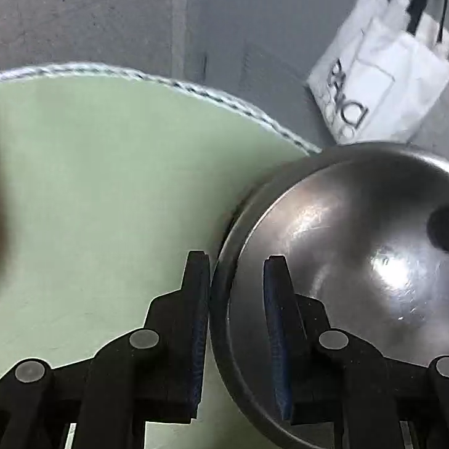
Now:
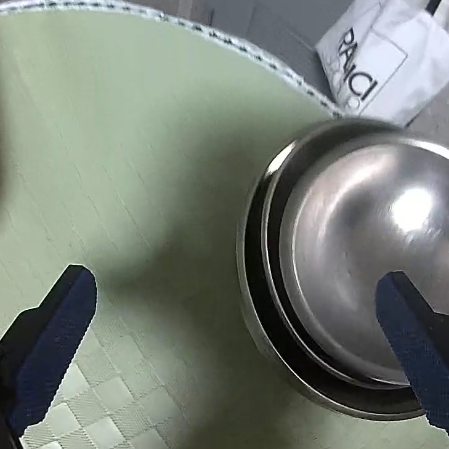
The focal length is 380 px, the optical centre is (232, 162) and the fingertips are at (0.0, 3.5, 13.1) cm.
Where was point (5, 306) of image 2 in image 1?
[23, 350]
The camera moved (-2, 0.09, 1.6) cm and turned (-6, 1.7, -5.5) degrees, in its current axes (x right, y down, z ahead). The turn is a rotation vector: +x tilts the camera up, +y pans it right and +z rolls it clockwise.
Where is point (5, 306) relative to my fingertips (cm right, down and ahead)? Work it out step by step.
In image 1: (23, 350)
Lens distortion: too large to triangulate
Depth ≈ 13.8 cm
Right of the camera ≈ -10.1 cm
Down from the camera ≈ 6.4 cm
Offset = (right, down, depth) − fingertips = (-10.1, 6.4, 13.8) − (0.0, 3.5, 13.1) = (-10.1, 2.9, 0.7) cm
Is that point where the fingertips would close? no
